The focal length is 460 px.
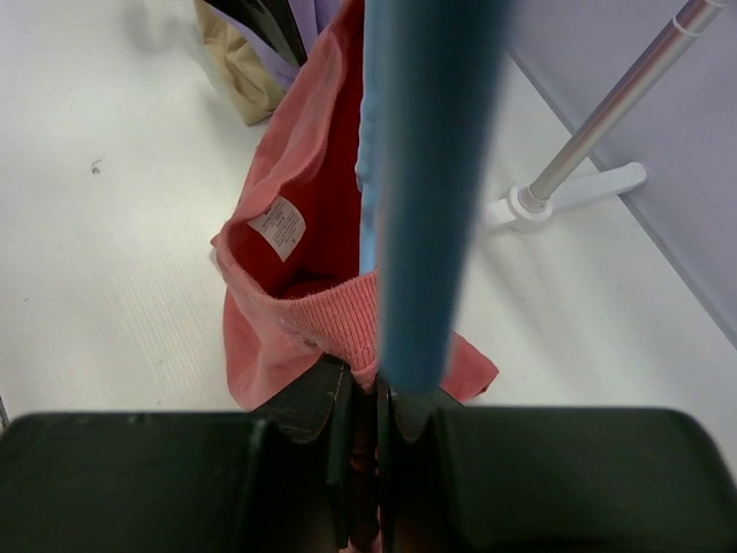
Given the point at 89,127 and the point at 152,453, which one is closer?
the point at 152,453

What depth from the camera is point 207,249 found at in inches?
17.86

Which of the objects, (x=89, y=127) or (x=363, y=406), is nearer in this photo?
(x=363, y=406)

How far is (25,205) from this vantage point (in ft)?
1.419

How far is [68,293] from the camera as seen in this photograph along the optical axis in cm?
41.2

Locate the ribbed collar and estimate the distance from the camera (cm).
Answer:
(335, 317), 10.8 cm

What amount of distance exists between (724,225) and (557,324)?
0.240m

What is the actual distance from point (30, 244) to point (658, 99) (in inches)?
27.64

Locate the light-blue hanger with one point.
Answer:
(432,173)

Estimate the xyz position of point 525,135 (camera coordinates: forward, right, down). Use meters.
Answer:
(0.600, 0.214, -0.185)

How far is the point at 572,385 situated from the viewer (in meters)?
0.481

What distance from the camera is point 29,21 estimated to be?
1.667ft

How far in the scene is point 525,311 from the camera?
19.78 inches

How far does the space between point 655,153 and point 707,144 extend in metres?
0.060

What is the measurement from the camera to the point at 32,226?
427 millimetres

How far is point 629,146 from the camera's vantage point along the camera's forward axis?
0.593 m

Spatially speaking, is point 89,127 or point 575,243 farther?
point 575,243

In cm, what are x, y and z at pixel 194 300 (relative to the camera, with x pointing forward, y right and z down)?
(43.3, -16.3, 2.4)

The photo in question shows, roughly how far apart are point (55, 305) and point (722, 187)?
28.07 inches
